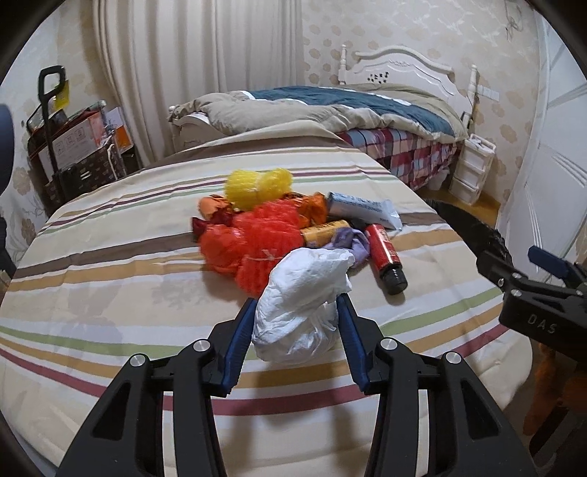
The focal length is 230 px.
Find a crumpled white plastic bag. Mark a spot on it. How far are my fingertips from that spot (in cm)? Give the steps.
Where the fingertips would meet: pixel (294, 304), depth ≈ 13.1 cm
Crumpled white plastic bag: pixel (301, 305), depth ≈ 10.0 cm
Forward = object depth − fingertip depth = 10.0 − 13.1 = -3.1 cm
Right of the fingertips ≈ 0.3 cm
Down from the fingertips ≈ -0.8 cm
Straight-line distance = √(forward² + right² + down²) = √((-3.1)² + 0.3² + (-0.8)²) = 3.2 cm
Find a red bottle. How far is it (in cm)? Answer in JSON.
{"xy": [385, 257], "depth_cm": 18.5}
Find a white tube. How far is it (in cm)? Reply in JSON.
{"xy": [363, 209], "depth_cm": 22.7}
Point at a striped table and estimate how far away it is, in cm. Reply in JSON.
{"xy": [110, 279], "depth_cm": 18.6}
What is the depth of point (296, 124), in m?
0.43
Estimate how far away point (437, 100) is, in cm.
131.6
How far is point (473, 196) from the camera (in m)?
1.44
